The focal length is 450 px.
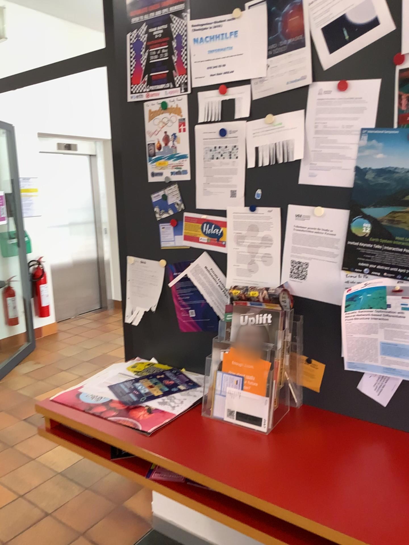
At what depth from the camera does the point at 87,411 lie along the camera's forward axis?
59.6 inches

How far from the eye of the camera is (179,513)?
212 cm

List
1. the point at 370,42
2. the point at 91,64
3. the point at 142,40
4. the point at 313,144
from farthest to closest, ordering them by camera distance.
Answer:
the point at 91,64
the point at 142,40
the point at 313,144
the point at 370,42

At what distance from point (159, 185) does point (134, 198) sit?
14cm

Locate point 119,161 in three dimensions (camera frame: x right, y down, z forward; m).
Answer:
(-0.35, -0.44, 1.89)

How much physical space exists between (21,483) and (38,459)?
8.8 inches

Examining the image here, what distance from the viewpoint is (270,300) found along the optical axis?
1.49 metres

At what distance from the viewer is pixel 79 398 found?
160cm

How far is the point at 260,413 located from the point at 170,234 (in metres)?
0.76

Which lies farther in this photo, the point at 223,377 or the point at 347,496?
the point at 223,377

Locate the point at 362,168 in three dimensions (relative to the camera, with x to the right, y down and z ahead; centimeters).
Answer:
(46, -28, 131)

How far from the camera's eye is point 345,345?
4.68 ft

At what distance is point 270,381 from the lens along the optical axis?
1.41 meters

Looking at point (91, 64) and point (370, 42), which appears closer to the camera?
point (370, 42)

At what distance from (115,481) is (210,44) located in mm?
2263

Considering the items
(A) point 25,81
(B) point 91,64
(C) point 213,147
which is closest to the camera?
(C) point 213,147

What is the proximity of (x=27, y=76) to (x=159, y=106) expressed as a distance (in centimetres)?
154

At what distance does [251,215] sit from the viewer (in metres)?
1.56

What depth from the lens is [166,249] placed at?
1815 millimetres

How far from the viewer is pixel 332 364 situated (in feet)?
4.81

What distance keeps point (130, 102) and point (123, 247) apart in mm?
584

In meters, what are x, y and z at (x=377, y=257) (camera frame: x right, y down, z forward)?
(0.50, -0.03, 1.32)
